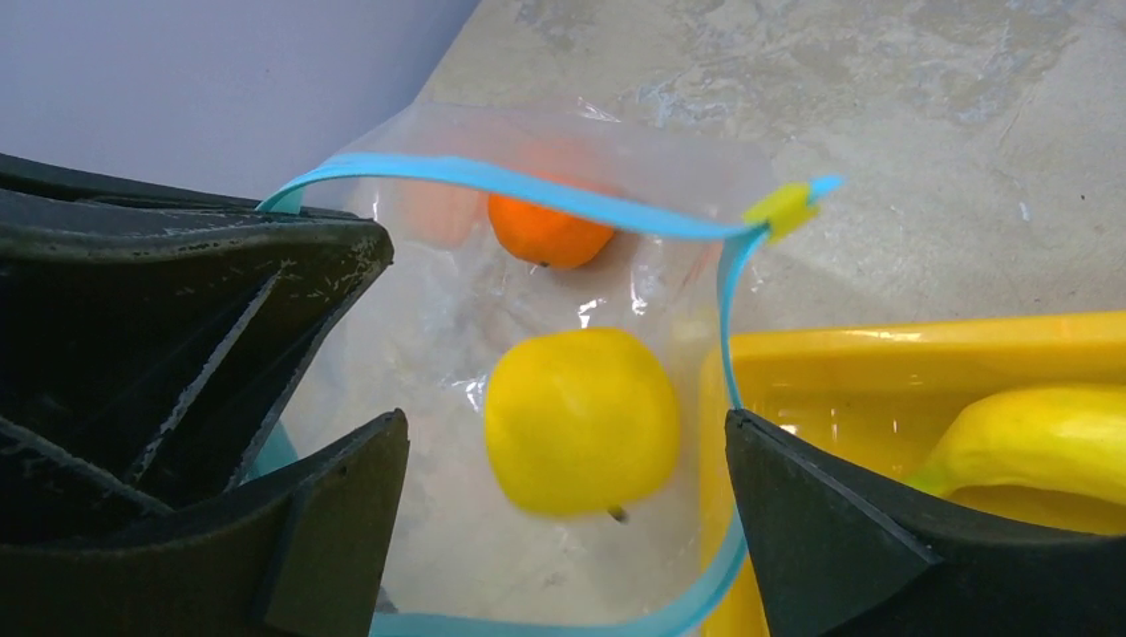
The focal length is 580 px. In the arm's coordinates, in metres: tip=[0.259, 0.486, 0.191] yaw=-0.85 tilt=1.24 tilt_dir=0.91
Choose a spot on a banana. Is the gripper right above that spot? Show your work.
Banana: pixel (1037, 437)
Spot straight below the gripper: (692, 475)
Offset right in the picture ≈ 0.115 m
Offset up in the picture ≈ 0.003 m
Picture right, in the arm's axes = (cos(yaw), sin(yaw)) = (cos(-0.85), sin(-0.85)) = (0.660, -0.751)
Picture up, in the arm's axes = (-sin(yaw), cos(yaw)) = (0.751, 0.660)
Move = offset right × picture right + offset up × picture up = 0.115 × (0.660, -0.751) + 0.003 × (0.751, 0.660) = (0.078, -0.084) m
New position = tip + move = (0.259, 0.486) + (0.078, -0.084) = (0.337, 0.402) m
Length of the move = √(0.078² + (-0.084)²) = 0.115 m
Lined up (within 0.02 m)? 0.115 ≥ 0.02, so no
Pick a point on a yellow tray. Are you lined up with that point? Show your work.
Yellow tray: pixel (866, 388)
Spot straight below the gripper: (692, 475)
Offset right in the picture ≈ 0.069 m
Offset up in the picture ≈ 0.036 m
Picture right, in the arm's axes = (cos(yaw), sin(yaw)) = (cos(-0.85), sin(-0.85)) = (0.660, -0.751)
Picture up, in the arm's axes = (-sin(yaw), cos(yaw)) = (0.751, 0.660)
Move = offset right × picture right + offset up × picture up = 0.069 × (0.660, -0.751) + 0.036 × (0.751, 0.660) = (0.073, -0.028) m
New position = tip + move = (0.259, 0.486) + (0.073, -0.028) = (0.332, 0.458) m
Length of the move = √(0.073² + (-0.028)²) = 0.078 m
Lined up (within 0.02 m)? 0.078 ≥ 0.02, so no
